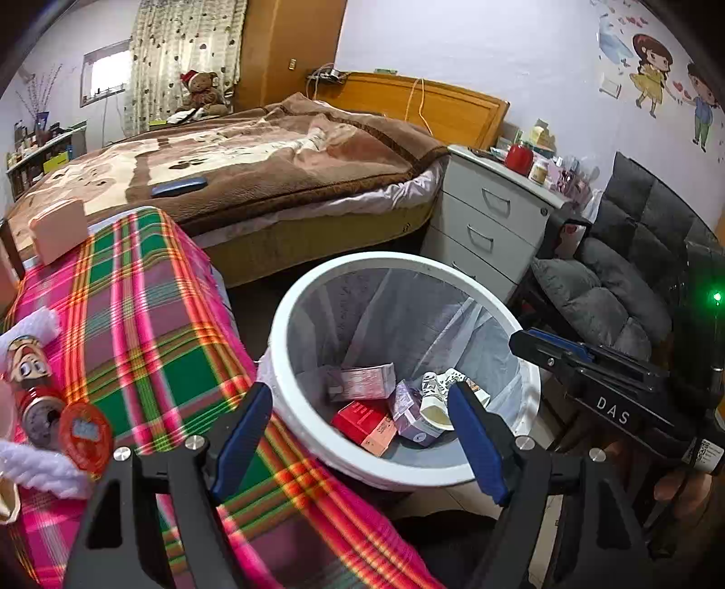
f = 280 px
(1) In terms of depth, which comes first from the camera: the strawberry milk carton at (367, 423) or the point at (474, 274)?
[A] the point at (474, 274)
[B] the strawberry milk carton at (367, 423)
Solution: B
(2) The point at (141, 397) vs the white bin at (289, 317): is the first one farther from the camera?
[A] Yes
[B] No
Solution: B
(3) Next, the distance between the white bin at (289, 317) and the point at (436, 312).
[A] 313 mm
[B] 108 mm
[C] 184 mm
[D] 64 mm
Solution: C
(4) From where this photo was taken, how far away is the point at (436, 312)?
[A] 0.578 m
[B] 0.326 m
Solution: B
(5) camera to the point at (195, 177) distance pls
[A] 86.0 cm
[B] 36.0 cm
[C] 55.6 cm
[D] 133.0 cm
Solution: C
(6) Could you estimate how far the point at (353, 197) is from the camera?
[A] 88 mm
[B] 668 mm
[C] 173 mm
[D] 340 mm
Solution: B
